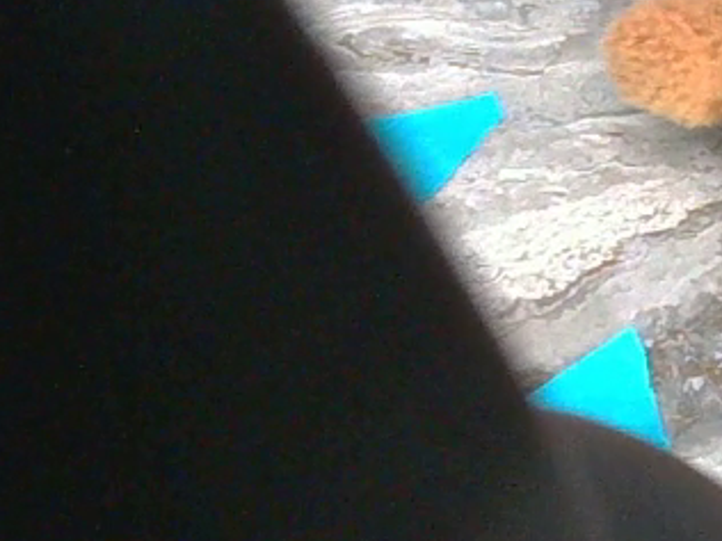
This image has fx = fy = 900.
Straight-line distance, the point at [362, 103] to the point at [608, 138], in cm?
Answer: 10.0 cm.
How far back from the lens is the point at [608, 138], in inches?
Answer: 13.4 in.
